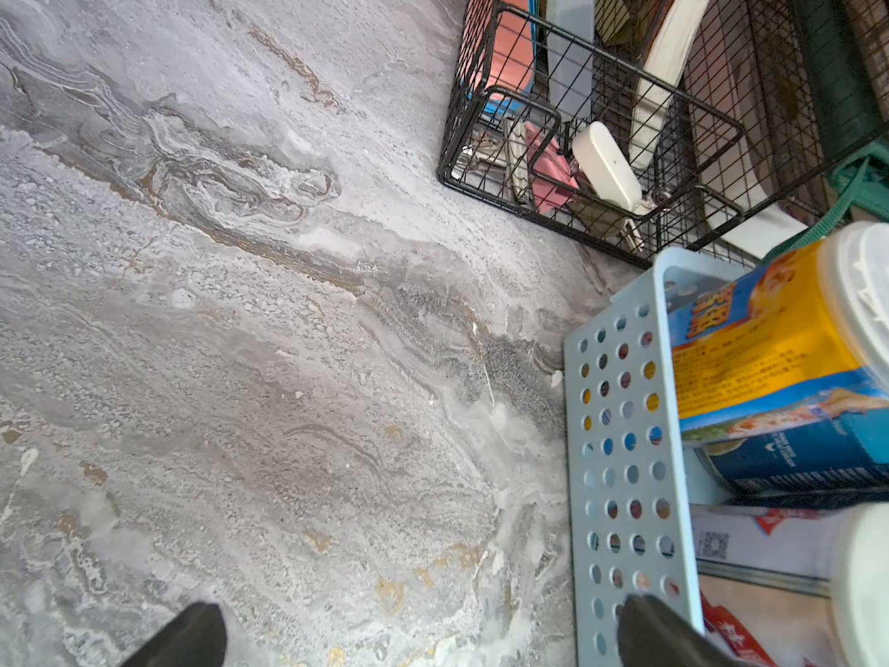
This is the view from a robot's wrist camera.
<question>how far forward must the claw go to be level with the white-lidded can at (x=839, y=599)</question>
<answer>To be level with the white-lidded can at (x=839, y=599), the gripper must still advance 2.5 cm.</answer>
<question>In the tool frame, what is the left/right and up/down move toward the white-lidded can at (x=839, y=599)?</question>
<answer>The in-plane displacement from the gripper axis to the white-lidded can at (x=839, y=599) amounts to 13.1 cm to the right and 3.0 cm down.</answer>
